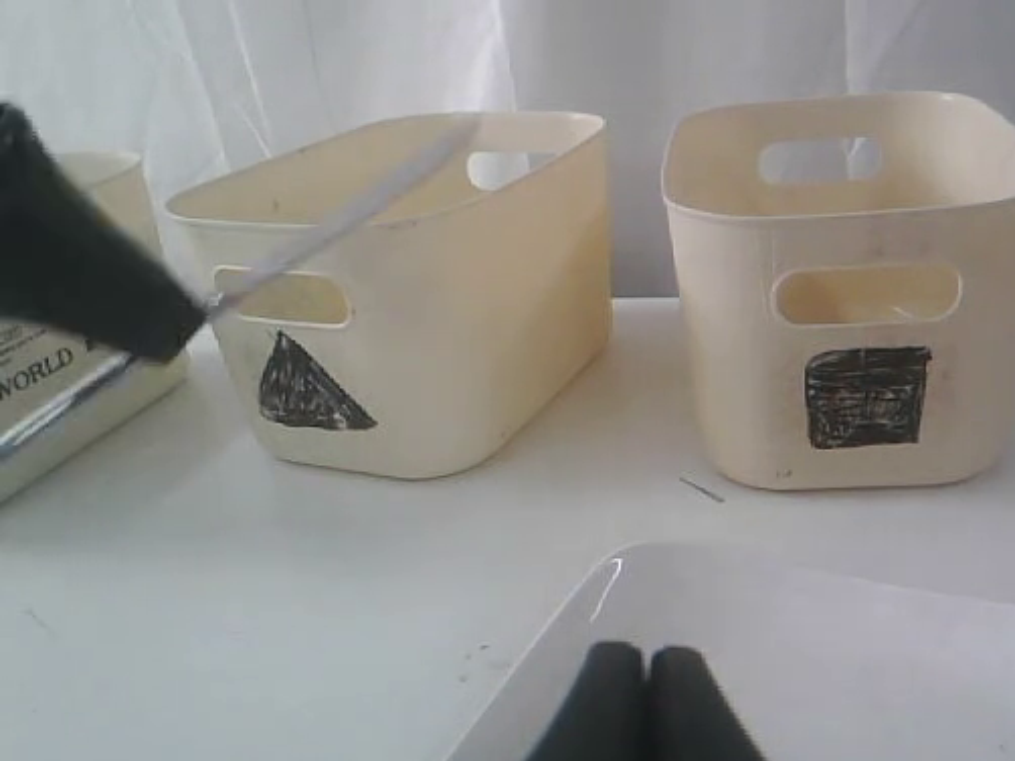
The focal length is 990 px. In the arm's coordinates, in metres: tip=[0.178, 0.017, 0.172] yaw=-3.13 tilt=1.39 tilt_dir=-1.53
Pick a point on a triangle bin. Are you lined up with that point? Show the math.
Triangle bin: pixel (466, 304)
Going straight down, the gripper lands: below the picture
Gap right in the picture ≈ -0.094 m
Gap up in the picture ≈ 0.361 m
Picture right, in the arm's axes = (cos(yaw), sin(yaw)) = (cos(-3.13), sin(-3.13)) = (-1.000, -0.012)
Picture up, in the arm's axes = (-sin(yaw), cos(yaw)) = (0.012, -1.000)
Move = gap right × picture right + gap up × picture up = -0.094 × (-1.000, -0.012) + 0.361 × (0.012, -1.000) = (0.098, -0.360) m
Target = tip + move = (0.178, 0.017) + (0.098, -0.360) = (0.276, -0.343) m
Distance to move = √(0.098² + (-0.360)²) = 0.373 m
Lined up (within 0.02 m)? 0.373 ≥ 0.02, so no
